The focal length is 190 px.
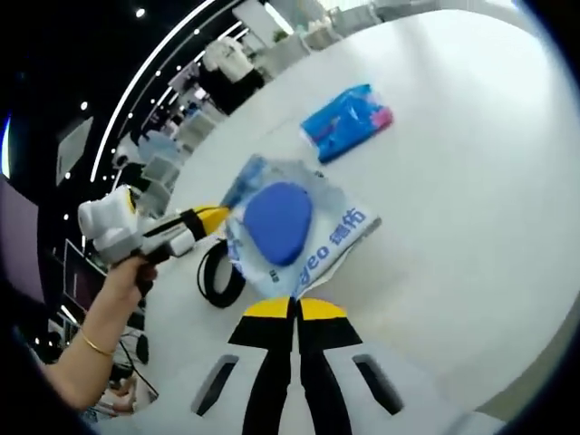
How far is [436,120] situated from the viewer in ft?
0.58

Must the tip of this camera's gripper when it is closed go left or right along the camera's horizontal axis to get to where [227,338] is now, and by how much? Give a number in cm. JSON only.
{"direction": "left", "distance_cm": 10.0}

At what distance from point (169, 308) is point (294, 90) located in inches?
27.66

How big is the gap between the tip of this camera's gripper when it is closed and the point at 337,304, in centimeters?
5.0

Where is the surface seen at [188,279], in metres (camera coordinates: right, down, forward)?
(-0.217, 0.135, 0.338)

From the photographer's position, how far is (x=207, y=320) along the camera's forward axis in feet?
0.81

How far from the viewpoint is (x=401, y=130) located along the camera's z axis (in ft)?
0.68

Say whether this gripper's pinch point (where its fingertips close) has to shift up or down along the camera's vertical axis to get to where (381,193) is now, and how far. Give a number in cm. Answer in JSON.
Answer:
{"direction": "up", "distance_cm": 7.7}

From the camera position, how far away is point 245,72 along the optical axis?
182.2cm

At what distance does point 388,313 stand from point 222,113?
9.446 ft

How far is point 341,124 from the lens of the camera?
0.788 ft

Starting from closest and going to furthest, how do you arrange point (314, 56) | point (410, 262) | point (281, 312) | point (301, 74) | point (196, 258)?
point (281, 312)
point (410, 262)
point (196, 258)
point (301, 74)
point (314, 56)

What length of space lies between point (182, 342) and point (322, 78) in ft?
2.38

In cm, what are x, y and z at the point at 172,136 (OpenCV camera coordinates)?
(-211.0, -135.8, 267.8)

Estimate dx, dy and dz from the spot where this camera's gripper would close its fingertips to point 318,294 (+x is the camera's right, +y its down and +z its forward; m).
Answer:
(0.013, 0.023, 0.046)

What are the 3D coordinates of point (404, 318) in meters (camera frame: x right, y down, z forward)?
(0.088, 0.083, 0.118)

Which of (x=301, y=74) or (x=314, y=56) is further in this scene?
(x=314, y=56)

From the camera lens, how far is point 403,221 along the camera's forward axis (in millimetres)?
158

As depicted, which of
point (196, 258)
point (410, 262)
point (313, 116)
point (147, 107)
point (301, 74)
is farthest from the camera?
point (147, 107)

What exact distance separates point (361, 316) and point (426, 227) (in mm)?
97

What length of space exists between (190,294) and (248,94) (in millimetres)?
2507

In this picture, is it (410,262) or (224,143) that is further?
(224,143)

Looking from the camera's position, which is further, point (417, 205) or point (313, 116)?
point (313, 116)

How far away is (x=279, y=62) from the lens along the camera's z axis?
153.9 centimetres

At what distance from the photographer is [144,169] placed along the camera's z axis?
184.3 cm

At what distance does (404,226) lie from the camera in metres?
0.16

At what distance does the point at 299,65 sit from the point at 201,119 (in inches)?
61.09
